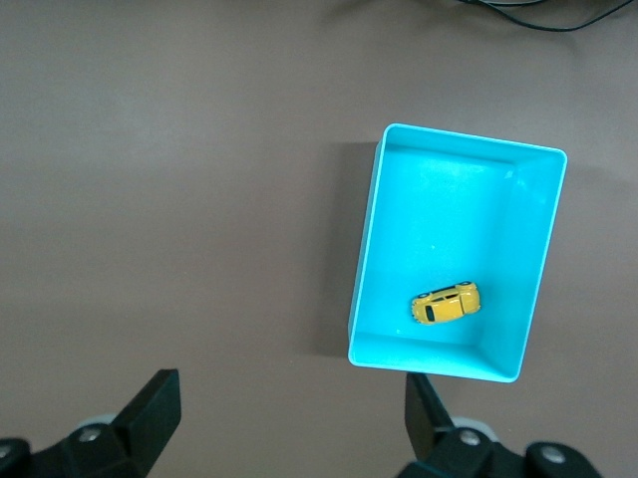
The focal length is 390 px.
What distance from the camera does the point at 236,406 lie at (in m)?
0.63

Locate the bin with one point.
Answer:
[368, 258]

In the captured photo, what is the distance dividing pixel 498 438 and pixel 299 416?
1.121 feet

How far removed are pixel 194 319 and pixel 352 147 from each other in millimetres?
362

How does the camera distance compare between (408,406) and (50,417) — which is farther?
(50,417)

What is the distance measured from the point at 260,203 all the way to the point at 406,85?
11.09 inches

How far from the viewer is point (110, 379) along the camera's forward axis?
614 millimetres

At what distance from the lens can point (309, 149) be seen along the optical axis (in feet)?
1.91

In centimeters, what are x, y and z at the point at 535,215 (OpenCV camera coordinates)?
(29.3, -3.4, 52.4)

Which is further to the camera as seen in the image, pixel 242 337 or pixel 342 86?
pixel 242 337

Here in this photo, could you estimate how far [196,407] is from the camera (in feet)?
2.05

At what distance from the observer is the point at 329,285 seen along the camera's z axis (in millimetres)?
608

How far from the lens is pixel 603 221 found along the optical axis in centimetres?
61.1

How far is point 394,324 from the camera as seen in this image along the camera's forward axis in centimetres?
61.7

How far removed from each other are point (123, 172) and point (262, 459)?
20.22 inches

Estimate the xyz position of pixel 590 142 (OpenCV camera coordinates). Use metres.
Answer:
(0.419, -0.152, 0.594)

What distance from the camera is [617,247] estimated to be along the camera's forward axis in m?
0.62

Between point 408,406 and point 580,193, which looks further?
point 580,193
